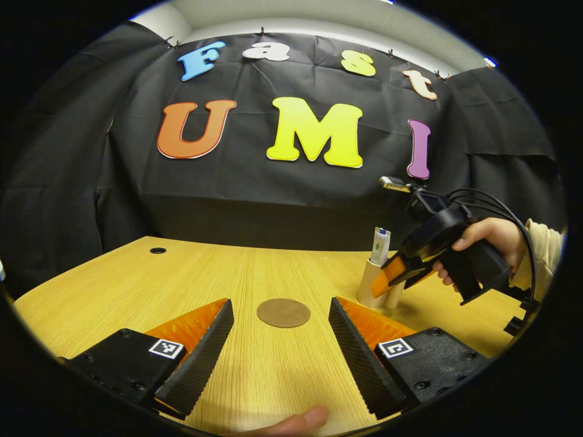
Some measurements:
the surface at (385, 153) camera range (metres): 0.660
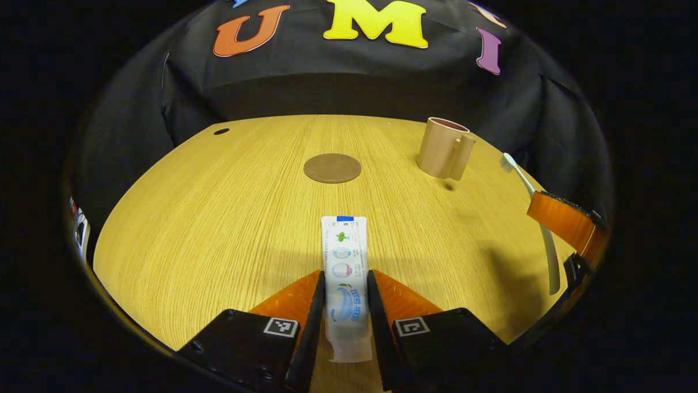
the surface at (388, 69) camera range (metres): 0.438
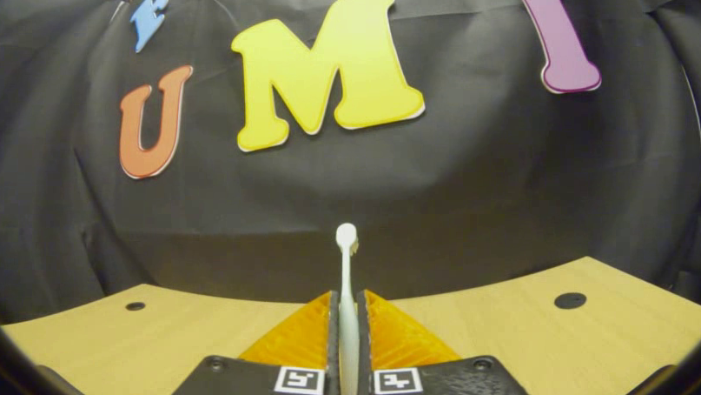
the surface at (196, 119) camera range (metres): 0.519
